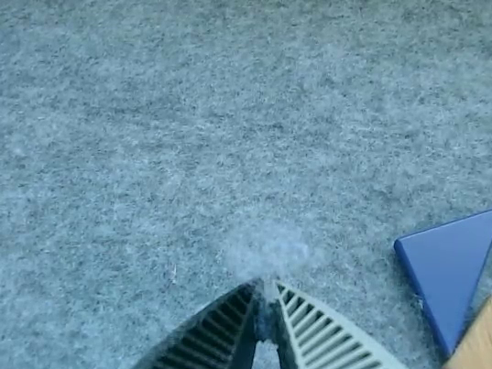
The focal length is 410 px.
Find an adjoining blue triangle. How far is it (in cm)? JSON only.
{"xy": [442, 256], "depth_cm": 15.9}
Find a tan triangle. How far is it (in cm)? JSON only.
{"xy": [481, 365], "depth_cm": 14.3}
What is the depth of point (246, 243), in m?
0.175
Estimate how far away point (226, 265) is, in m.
0.172
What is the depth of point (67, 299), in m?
0.171
